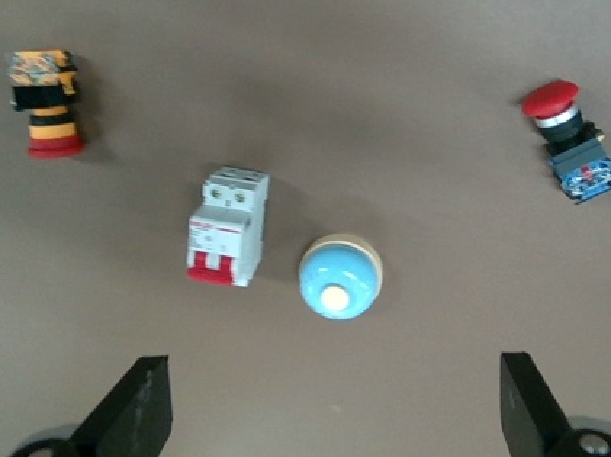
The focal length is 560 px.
the white circuit breaker separation from fingertips (centimetres): 22.6
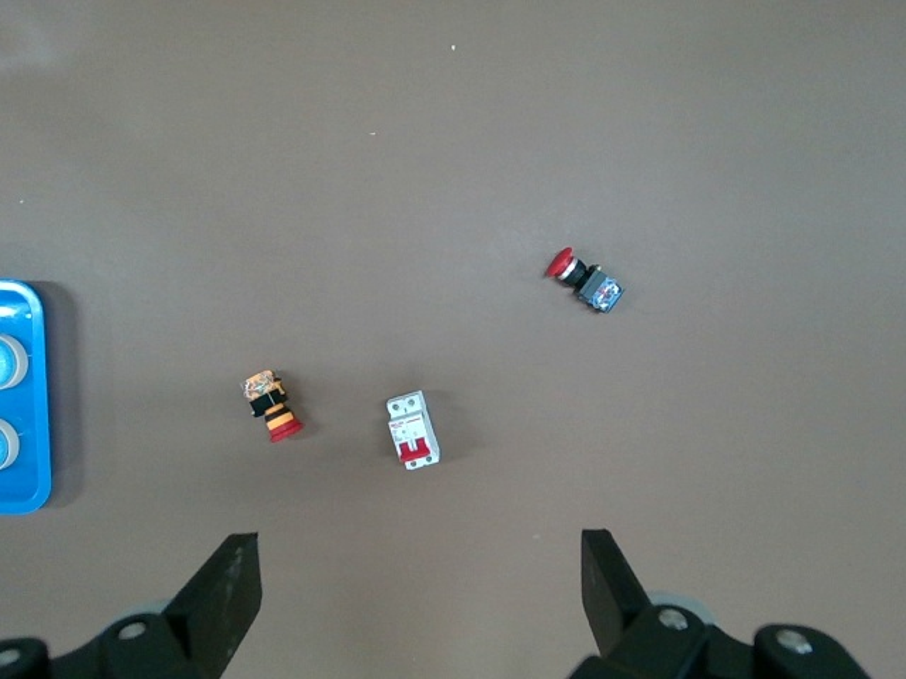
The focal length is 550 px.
the white circuit breaker separation from fingertips (centimetres): 40.2
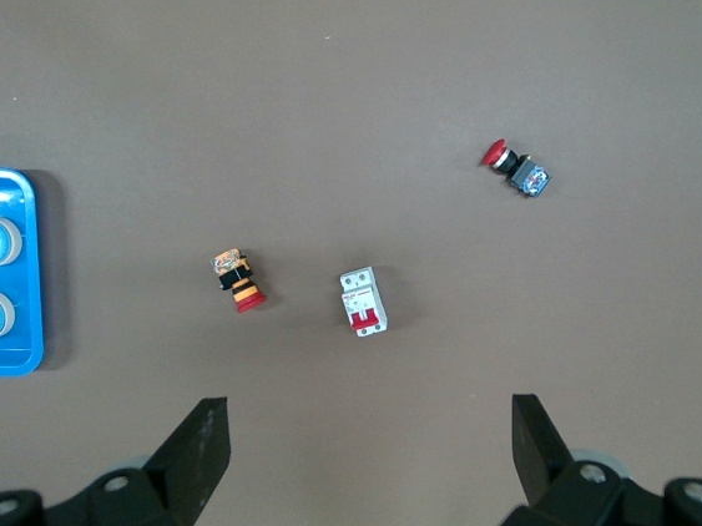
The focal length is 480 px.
the white circuit breaker separation from fingertips (centimetres): 39.8
